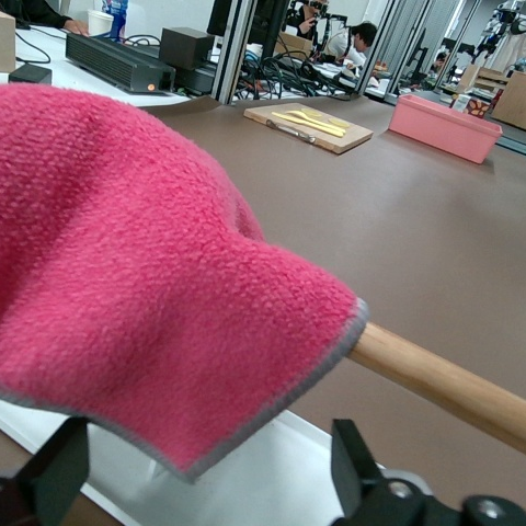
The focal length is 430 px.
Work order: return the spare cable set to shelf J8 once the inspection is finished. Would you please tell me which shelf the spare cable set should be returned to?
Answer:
Shelf J8
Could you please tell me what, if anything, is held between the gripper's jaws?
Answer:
Nothing that can be seen
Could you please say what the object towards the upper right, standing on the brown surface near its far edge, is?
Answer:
A pink plastic bin
What lateral correction lines the TCP up with the cloth seen at [121, 278] in cm?
Answer:
left by 2.4 centimetres
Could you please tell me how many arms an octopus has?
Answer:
Eight
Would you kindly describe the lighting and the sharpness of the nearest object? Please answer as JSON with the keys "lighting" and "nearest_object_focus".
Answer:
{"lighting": "bright indoor light", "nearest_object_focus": "fairly sharp"}
